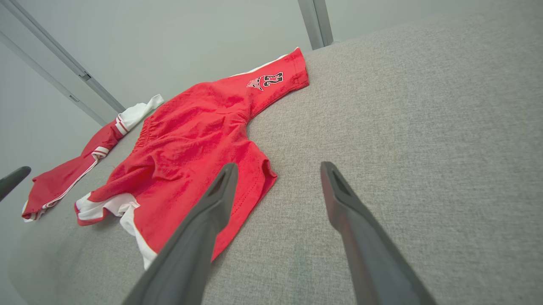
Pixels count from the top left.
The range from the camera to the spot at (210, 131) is 0.26 m.
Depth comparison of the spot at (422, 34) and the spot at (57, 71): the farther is the spot at (57, 71).
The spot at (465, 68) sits 0.18 m from the camera.
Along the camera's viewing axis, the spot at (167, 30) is 0.67 m out.
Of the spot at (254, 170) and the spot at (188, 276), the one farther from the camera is the spot at (254, 170).
